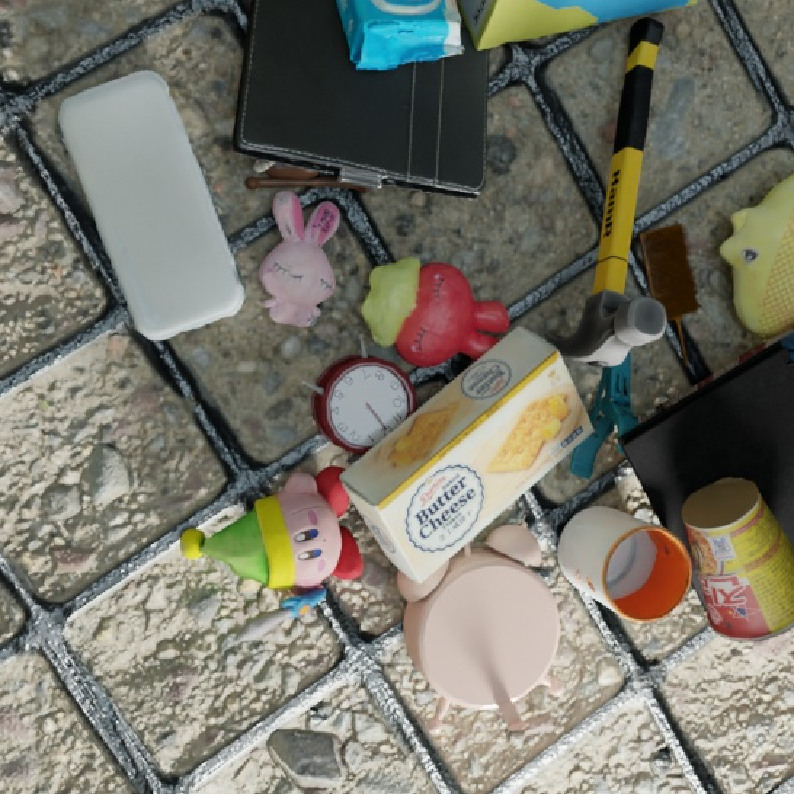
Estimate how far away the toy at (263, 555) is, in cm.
110.0
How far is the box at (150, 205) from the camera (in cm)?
106.4
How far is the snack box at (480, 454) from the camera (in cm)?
112.1
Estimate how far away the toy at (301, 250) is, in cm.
110.3
